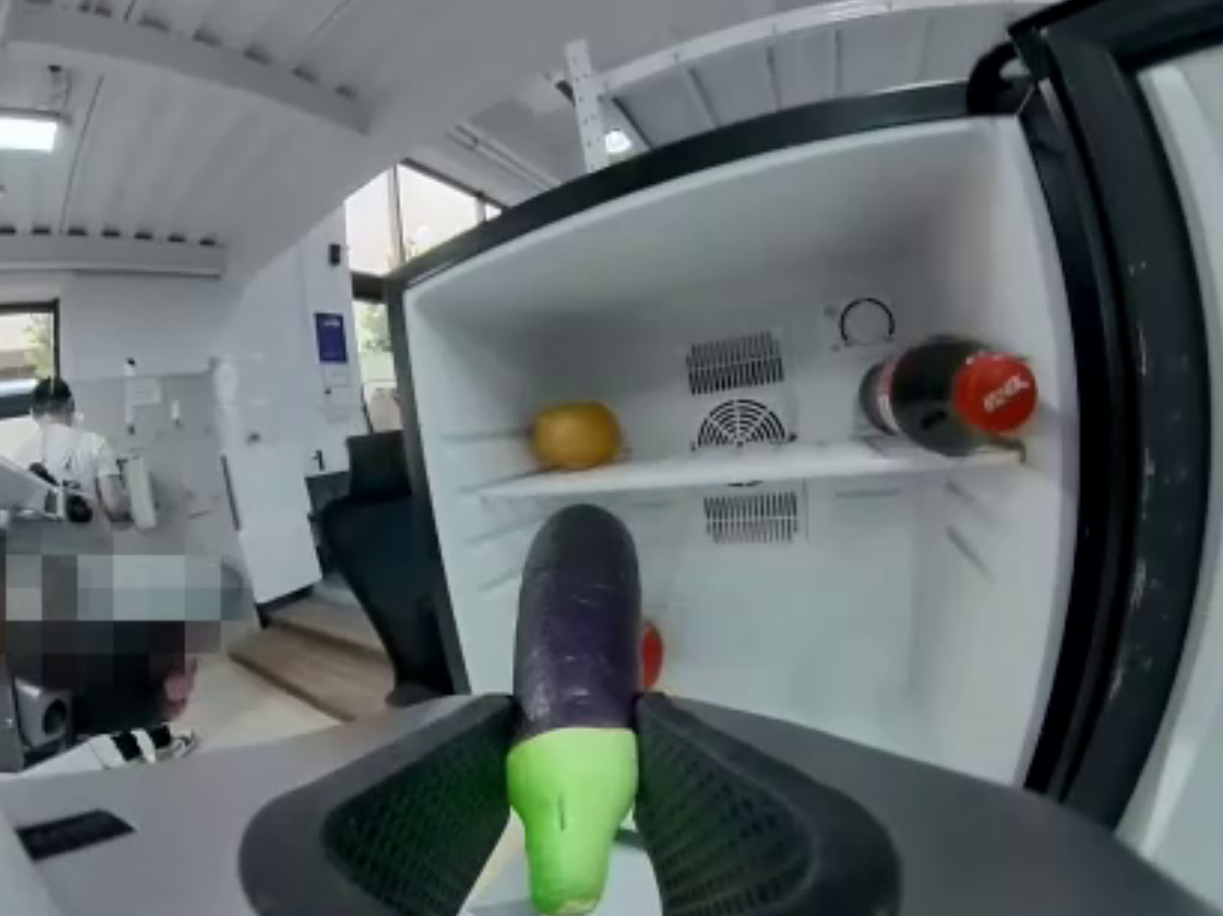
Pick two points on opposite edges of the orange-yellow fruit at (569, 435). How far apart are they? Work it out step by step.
Actual span ≈ 7.7 cm
Edge pixels: (529, 435), (618, 435)
Span in pixels = 618 - 529 = 89 px
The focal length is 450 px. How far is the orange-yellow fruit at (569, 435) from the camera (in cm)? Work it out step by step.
Distance = focal length × actual span / span in pixels = 450 × 7.7 / 89 = 38.9 cm
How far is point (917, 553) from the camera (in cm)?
33.9
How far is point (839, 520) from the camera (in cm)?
37.4
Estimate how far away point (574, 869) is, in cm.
7.9
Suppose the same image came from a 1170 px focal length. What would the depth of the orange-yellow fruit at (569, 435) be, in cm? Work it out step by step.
Distance = focal length × actual span / span in pixels = 1170 × 7.7 / 89 = 101.2 cm
